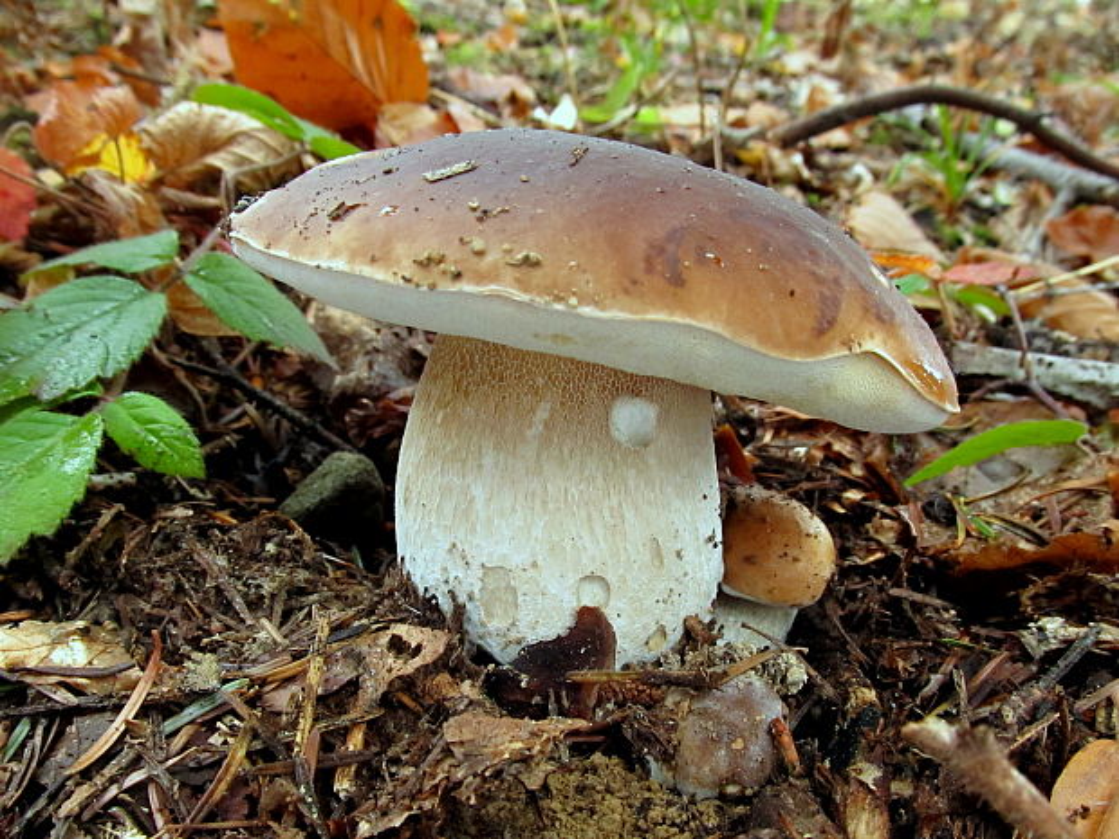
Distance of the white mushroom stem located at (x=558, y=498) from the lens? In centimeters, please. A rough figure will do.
24
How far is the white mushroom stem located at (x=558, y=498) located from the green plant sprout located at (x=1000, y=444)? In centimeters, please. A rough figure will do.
12
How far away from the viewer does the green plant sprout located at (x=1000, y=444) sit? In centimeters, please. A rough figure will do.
28
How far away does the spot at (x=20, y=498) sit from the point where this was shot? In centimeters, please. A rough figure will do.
23
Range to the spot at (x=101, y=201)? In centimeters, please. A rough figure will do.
35
